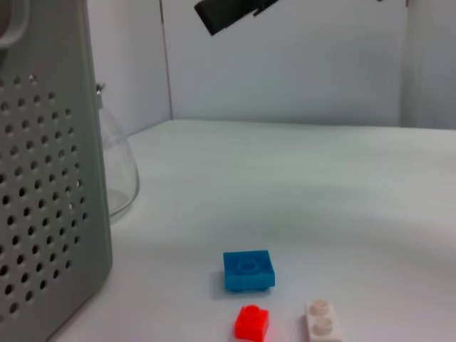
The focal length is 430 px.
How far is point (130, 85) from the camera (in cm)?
69.0
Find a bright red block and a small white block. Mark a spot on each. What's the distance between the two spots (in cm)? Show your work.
Bright red block: pixel (252, 322), depth ≈ 23.5 cm
Small white block: pixel (323, 325), depth ≈ 22.6 cm
Gap across the image ≈ 3.6 cm
Depth gap = 23.5 - 22.6 = 0.9 cm
Total distance = √(gap across the image² + depth gap²) = √(3.6² + 0.9²) = 3.7 cm
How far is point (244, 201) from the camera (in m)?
0.419
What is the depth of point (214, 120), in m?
0.788
